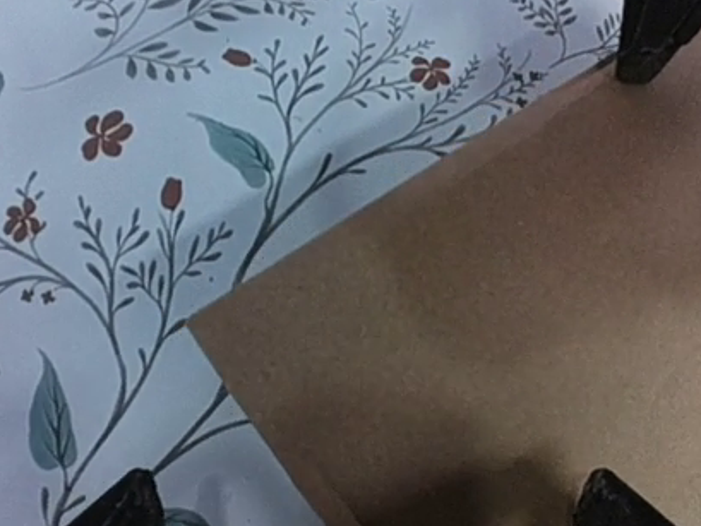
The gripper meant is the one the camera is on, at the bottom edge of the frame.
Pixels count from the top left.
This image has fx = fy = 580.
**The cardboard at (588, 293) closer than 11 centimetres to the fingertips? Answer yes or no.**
Yes

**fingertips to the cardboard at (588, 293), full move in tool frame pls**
4.4 centimetres to the right, then 2.4 centimetres up, then 3.2 centimetres forward

